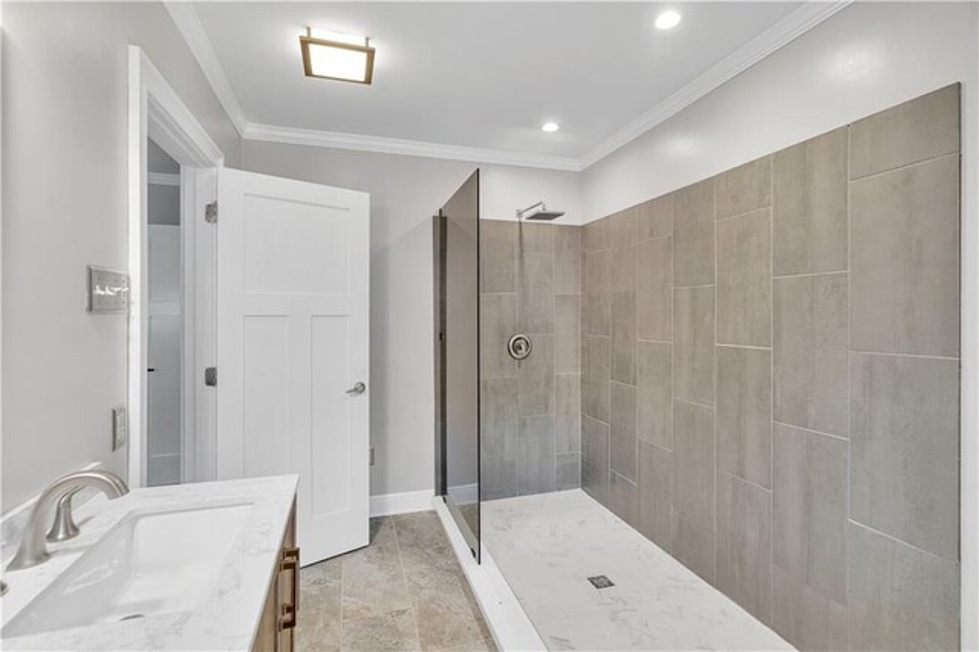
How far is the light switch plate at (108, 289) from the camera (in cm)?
123.4
